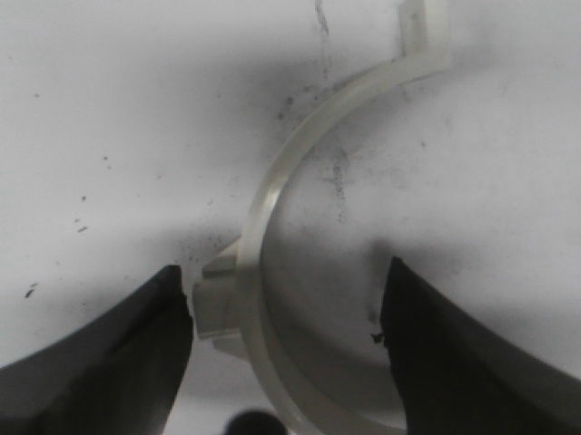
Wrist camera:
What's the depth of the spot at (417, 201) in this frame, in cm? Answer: around 12.9 cm
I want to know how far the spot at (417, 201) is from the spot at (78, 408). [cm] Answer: around 9.7 cm
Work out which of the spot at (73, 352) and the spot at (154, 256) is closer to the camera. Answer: the spot at (73, 352)
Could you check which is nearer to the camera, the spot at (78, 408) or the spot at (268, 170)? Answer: the spot at (78, 408)
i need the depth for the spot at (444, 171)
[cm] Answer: around 12.8 cm
